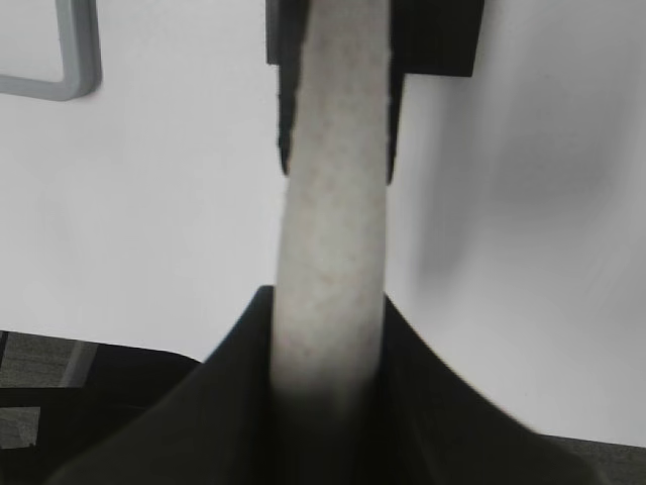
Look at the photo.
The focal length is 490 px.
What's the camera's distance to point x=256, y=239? 23.9 centimetres
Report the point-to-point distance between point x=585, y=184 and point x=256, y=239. 14.6 centimetres
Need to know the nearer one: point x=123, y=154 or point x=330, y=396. point x=330, y=396
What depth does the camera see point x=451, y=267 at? 23.3 centimetres
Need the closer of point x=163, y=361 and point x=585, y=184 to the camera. point x=585, y=184
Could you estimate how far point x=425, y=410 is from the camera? 7.0 centimetres
